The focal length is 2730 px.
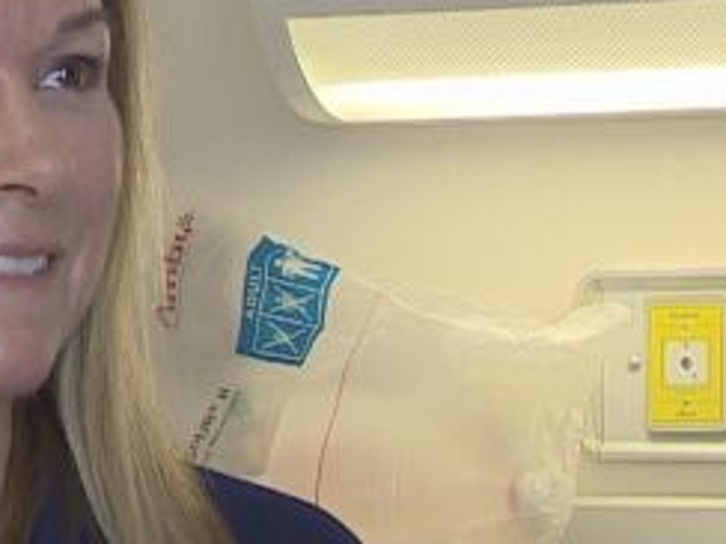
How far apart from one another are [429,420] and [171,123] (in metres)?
0.37

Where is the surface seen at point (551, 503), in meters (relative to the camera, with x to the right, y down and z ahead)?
(0.15, 0.19, 2.25)

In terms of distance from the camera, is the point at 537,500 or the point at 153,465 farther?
the point at 537,500

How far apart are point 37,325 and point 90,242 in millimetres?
87

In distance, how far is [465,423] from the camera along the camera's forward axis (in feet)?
7.44

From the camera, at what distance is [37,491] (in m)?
1.59

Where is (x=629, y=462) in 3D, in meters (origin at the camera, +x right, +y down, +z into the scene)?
(0.22, 0.16, 2.32)

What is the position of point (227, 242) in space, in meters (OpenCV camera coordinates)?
(-0.12, -0.03, 2.39)

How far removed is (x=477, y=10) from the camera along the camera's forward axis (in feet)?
7.02

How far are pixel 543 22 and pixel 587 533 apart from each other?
0.45m

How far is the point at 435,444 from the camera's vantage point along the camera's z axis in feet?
7.48

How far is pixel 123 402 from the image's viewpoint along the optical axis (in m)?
1.62

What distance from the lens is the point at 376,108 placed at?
230 centimetres

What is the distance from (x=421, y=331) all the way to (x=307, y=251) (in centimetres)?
14

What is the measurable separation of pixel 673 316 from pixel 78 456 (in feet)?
2.67

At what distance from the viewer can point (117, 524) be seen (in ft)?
5.16

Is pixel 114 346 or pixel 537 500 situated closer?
pixel 114 346

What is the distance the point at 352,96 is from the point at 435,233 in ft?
0.50

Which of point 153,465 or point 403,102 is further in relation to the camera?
point 403,102

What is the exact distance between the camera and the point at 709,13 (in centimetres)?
212

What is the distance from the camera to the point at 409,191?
2365 mm
